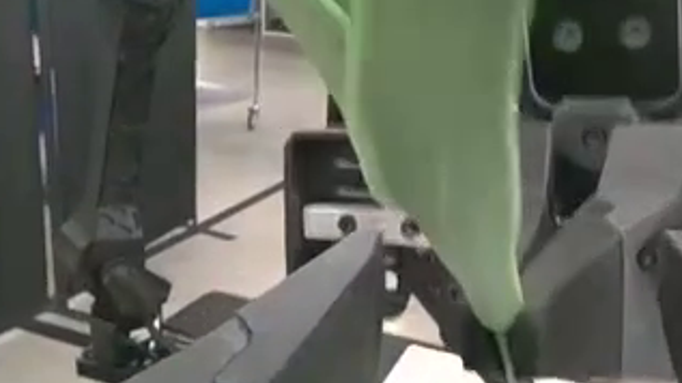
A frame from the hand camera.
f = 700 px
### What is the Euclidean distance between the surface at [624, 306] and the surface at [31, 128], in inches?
96.3 in

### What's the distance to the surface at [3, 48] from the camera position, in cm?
220.1 cm

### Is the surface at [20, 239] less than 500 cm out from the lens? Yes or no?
yes

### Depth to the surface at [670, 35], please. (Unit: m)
0.165 m

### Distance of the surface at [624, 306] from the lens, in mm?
130 mm

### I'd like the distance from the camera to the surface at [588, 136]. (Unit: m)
0.163 m

